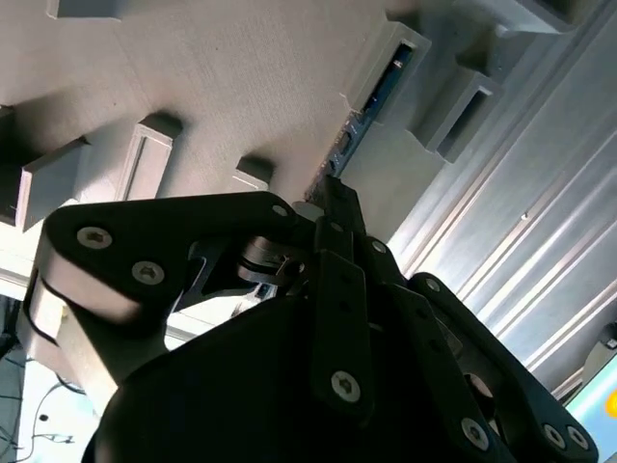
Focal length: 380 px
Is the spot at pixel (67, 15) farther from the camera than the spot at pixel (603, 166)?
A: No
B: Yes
A
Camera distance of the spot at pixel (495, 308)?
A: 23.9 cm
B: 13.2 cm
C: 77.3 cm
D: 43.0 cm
A
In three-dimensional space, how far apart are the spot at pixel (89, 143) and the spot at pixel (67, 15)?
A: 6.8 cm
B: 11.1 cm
A
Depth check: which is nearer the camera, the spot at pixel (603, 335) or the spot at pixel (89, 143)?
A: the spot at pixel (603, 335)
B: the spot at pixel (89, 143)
B
